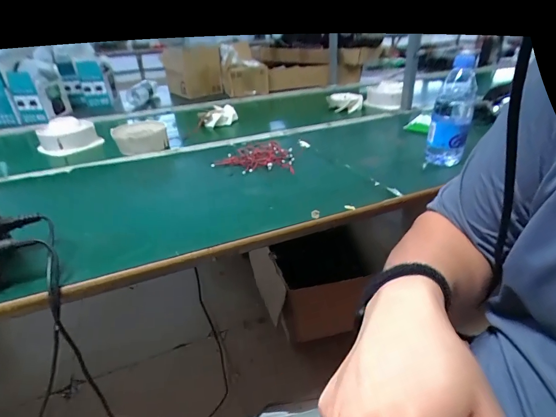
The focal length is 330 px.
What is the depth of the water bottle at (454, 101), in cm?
63.7
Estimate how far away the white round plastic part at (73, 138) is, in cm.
82.6
